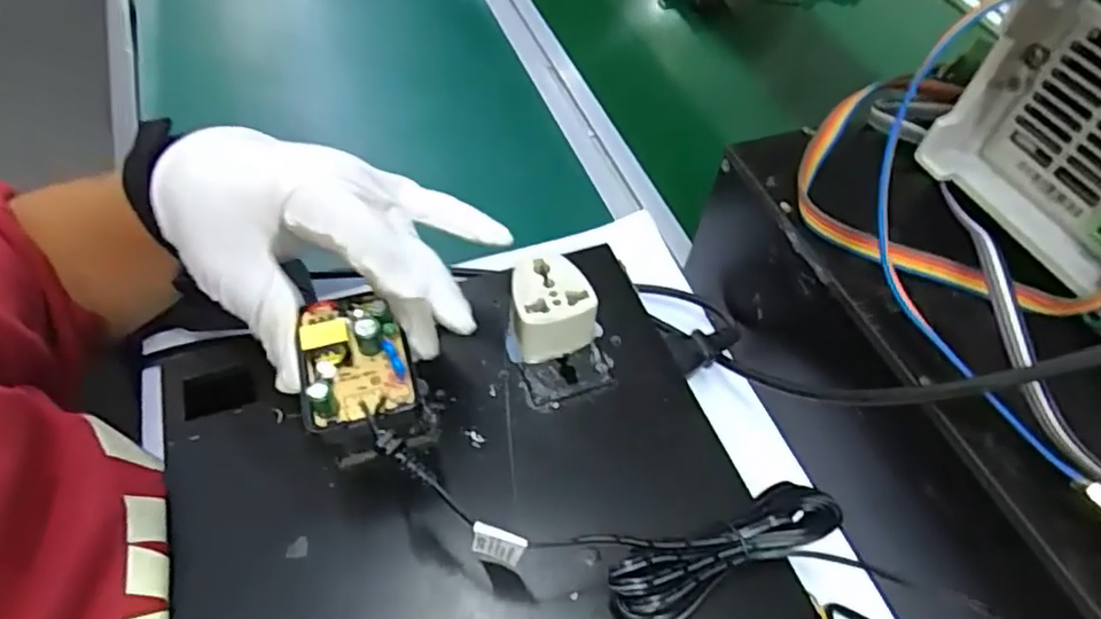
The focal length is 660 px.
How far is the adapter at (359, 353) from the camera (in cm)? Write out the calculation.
Edge pixels: (320, 300), (353, 427)
True span ~ 4.9 cm
Apparent span = sqrt((353 - 320)**2 + (427 - 300)**2) = 131 px
Depth = focal length * true span / apparent span = 660 * 4.9 / 131 = 24.7 cm
